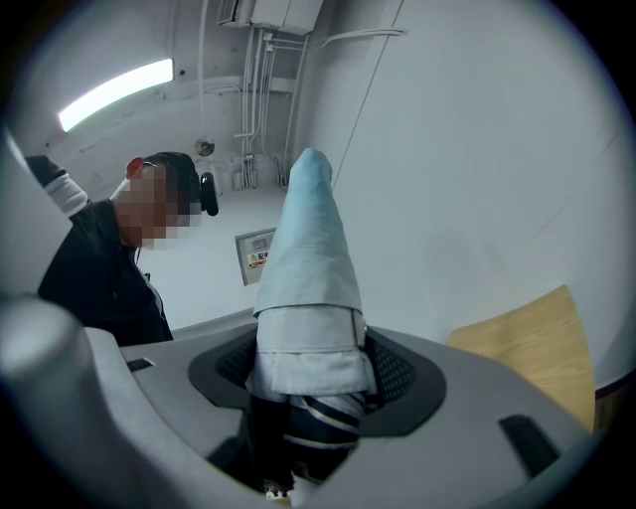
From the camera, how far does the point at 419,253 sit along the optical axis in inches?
30.07

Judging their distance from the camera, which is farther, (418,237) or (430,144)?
(418,237)

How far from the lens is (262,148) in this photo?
1.58 meters

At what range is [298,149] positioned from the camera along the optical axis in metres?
1.65

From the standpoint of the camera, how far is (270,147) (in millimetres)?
1633

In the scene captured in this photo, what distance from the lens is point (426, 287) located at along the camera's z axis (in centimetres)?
75.8

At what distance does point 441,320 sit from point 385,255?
1.803 feet

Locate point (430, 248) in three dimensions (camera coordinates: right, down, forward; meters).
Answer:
(0.602, -0.028, 0.699)

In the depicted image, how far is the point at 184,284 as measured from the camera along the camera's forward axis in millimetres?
1094

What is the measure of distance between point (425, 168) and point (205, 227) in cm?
202.3

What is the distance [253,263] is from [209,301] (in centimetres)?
53.3

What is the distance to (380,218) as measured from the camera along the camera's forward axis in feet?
3.18

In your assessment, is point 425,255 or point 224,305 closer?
point 425,255

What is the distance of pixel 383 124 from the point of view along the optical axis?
0.71 meters

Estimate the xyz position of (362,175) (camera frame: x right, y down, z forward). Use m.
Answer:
(0.316, -0.566, 1.001)

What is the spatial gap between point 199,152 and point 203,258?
1079mm

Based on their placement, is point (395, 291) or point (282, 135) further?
point (282, 135)
